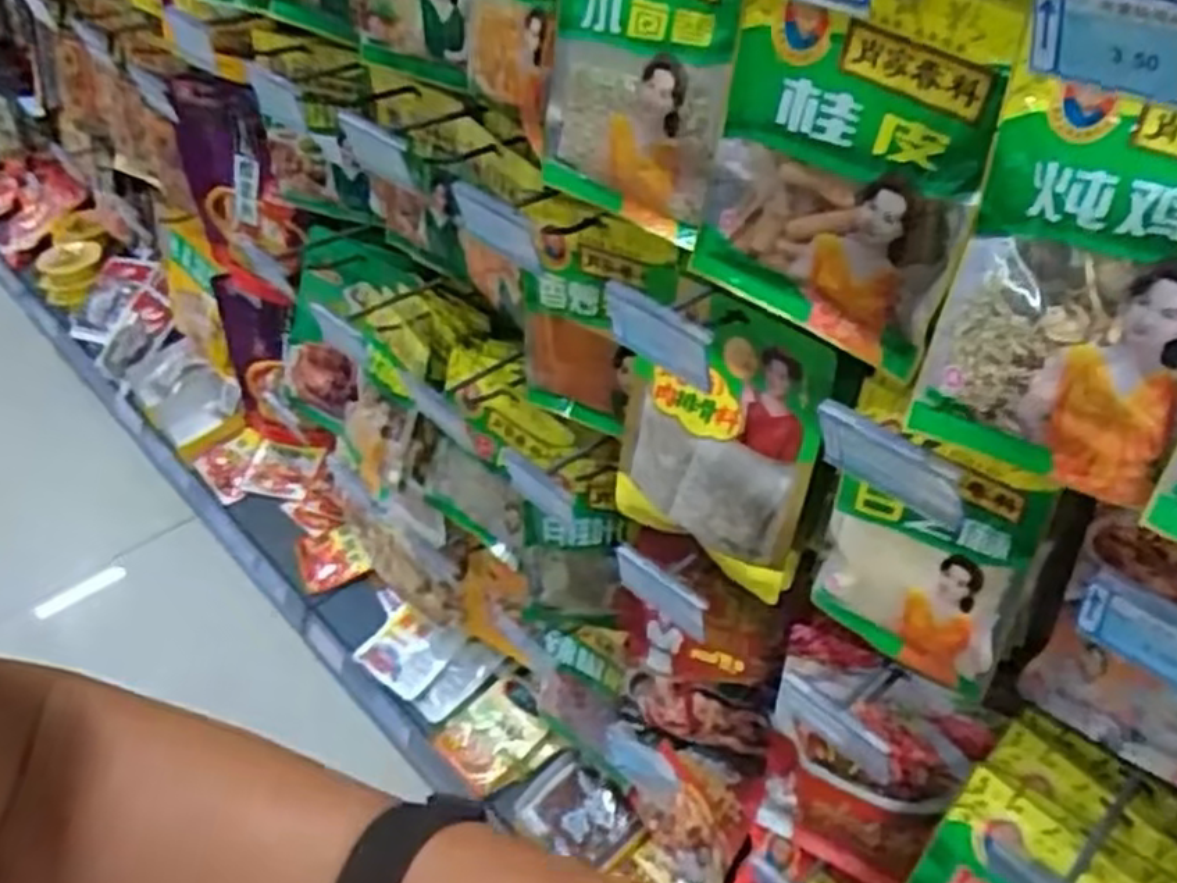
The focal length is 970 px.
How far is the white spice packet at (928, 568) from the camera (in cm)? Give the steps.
Edges: (954, 454), (879, 651)
Real size ≈ 12.6 cm
Apparent size = √((954 − 879)² + (651 − 454)²) = 211 px
Distance from the camera = focal length × real size ÷ apparent size = 970 × 12.6 ÷ 211 = 57.9 cm
